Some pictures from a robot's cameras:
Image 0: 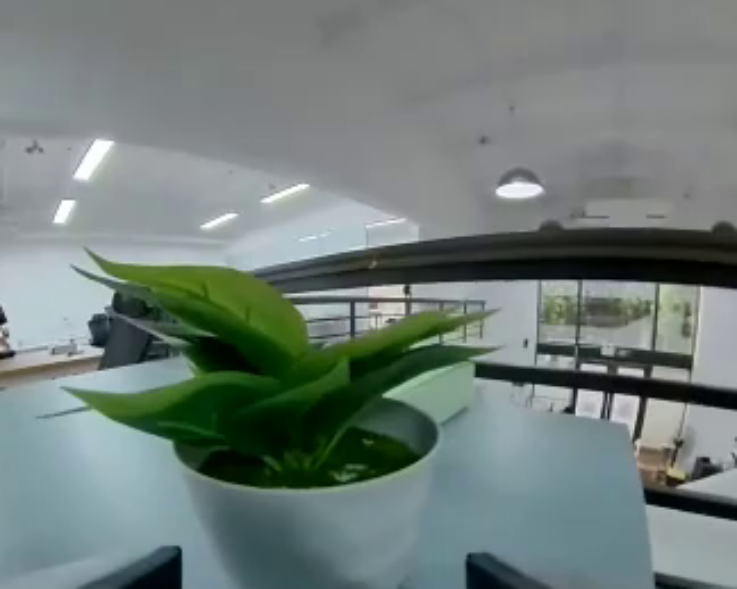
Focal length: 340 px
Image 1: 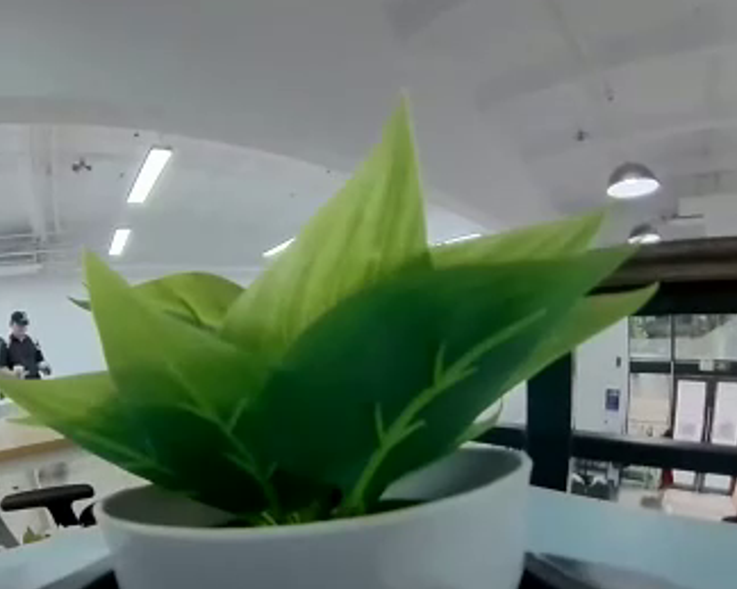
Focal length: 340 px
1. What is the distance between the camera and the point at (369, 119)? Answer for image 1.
267 centimetres
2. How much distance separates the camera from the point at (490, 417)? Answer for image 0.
43 centimetres
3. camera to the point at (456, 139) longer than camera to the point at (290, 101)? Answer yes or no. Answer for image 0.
yes
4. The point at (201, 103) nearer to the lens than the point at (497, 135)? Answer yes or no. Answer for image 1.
yes
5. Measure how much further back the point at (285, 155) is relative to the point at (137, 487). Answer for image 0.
289 centimetres
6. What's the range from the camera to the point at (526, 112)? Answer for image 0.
427 centimetres
